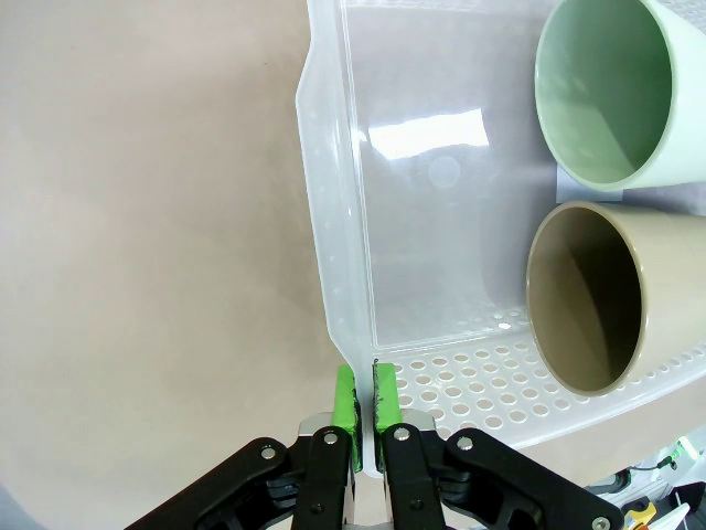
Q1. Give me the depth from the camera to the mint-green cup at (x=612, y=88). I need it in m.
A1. Approx. 0.143 metres

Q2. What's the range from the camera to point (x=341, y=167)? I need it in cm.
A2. Approx. 10.2 centimetres

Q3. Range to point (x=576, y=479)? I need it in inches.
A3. Approx. 11.4 inches

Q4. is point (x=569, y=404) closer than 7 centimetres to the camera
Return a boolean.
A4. False

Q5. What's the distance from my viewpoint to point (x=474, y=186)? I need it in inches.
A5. Approx. 7.1 inches

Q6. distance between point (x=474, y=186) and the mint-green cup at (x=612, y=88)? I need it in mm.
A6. Approx. 85 millimetres

